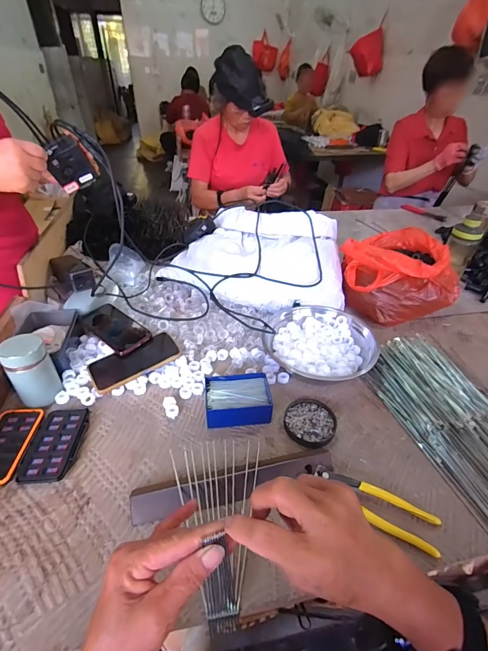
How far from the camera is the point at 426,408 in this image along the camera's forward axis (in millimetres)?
576

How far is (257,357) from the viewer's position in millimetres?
666

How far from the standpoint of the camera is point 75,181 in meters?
0.658

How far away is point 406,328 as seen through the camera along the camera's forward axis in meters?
0.797

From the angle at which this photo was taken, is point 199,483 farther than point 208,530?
Yes

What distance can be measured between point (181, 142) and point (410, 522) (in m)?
2.692

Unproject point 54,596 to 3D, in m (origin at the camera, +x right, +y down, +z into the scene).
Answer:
(-0.212, 0.303, 0.364)

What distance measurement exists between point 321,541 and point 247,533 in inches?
1.94

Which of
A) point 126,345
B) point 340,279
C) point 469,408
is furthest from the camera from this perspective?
point 340,279

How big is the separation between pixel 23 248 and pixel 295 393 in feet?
2.055

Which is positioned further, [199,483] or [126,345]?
[126,345]

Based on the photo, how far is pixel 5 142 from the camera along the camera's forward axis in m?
0.521

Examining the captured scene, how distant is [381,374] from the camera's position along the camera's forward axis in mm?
644

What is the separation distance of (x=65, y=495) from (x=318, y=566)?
0.389m

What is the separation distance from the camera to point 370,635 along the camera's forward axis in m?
0.281

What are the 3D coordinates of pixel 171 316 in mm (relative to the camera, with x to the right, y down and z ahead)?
(-172, -21, 769)

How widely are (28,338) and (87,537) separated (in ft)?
1.070

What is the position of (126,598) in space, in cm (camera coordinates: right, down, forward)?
(-8.0, 18.6, 22.3)

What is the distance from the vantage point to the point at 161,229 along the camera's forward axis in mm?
1022

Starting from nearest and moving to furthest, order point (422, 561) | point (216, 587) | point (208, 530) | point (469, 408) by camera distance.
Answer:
1. point (208, 530)
2. point (216, 587)
3. point (422, 561)
4. point (469, 408)

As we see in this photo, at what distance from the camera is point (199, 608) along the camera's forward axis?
0.357m

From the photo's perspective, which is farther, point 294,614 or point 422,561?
point 294,614

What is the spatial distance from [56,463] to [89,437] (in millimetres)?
56
